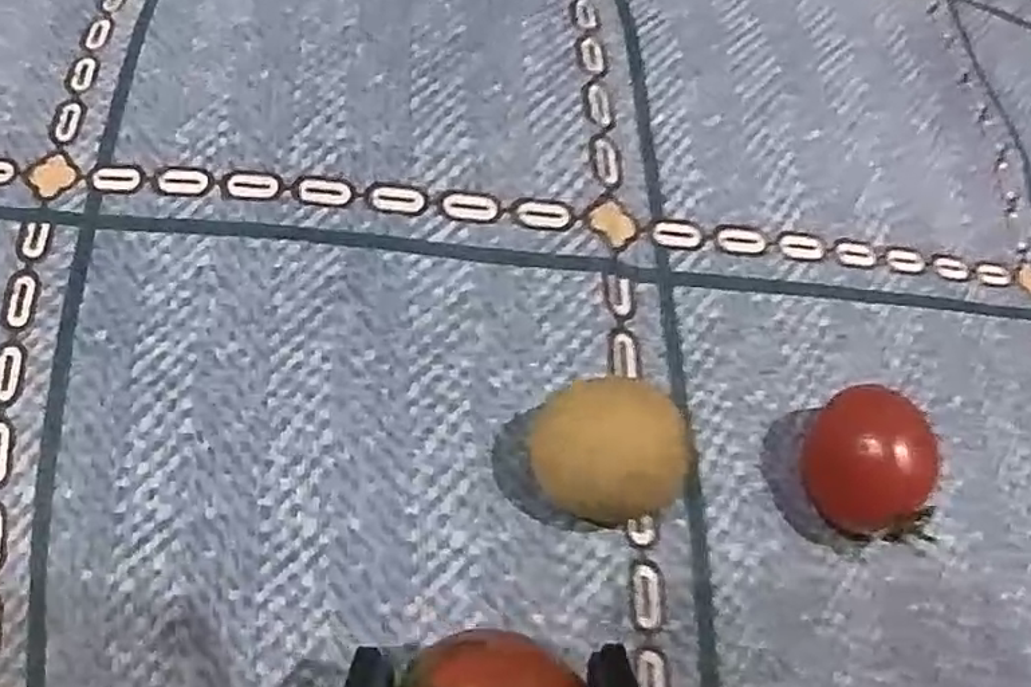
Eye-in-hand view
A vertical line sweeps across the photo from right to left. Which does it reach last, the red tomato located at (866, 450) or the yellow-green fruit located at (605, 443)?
The yellow-green fruit

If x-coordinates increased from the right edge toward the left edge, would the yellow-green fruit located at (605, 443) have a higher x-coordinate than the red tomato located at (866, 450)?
Yes

